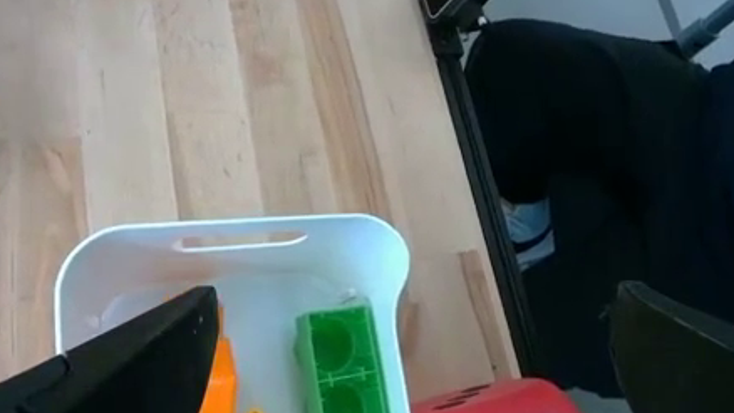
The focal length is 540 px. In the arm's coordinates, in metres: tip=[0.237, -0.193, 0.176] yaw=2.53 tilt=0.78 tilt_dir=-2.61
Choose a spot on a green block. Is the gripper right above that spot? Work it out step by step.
Green block: at (347, 410)
Spot straight below the gripper: (242, 364)
Error right in the picture ≈ 0.044 m
Error up in the picture ≈ -0.021 m
Picture right, in the arm's axes = (cos(yaw), sin(yaw)) = (cos(2.53), sin(2.53)) = (-0.819, 0.574)
Picture up, in the arm's axes = (-sin(yaw), cos(yaw)) = (-0.574, -0.819)
Move = error right × picture right + error up × picture up = 0.044 × (-0.819, 0.574) + (-0.021) × (-0.574, -0.819) = (-0.024, 0.042) m
New position = tip + move = (0.237, -0.193) + (-0.024, 0.042) = (0.213, -0.151) m
Length of the move = √((-0.024)² + 0.042²) = 0.048 m
Lined up (within 0.02 m)? 0.048 ≥ 0.02, so no
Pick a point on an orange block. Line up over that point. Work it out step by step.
Orange block: at (220, 397)
Spot straight below the gripper: (242, 364)
Error right in the picture ≈ -0.018 m
Error up in the picture ≈ -0.016 m
Picture right, in the arm's axes = (cos(yaw), sin(yaw)) = (cos(2.53), sin(2.53)) = (-0.819, 0.574)
Picture up, in the arm's axes = (-sin(yaw), cos(yaw)) = (-0.574, -0.819)
Move = error right × picture right + error up × picture up = -0.018 × (-0.819, 0.574) + (-0.016) × (-0.574, -0.819) = (0.024, 0.003) m
New position = tip + move = (0.237, -0.193) + (0.024, 0.003) = (0.261, -0.190) m
Length of the move = √(0.024² + 0.003²) = 0.024 m
Lined up before the move (within 0.02 m)? 0.024 ≥ 0.02, so no
